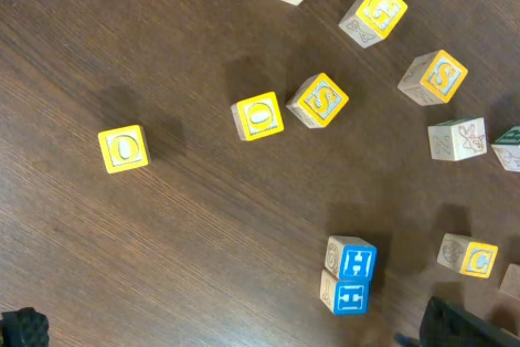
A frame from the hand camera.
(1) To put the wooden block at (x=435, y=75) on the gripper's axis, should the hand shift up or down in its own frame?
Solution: up
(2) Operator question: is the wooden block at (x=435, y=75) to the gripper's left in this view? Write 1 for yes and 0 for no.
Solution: 0
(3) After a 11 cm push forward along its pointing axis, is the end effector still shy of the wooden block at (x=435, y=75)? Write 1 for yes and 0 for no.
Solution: 1
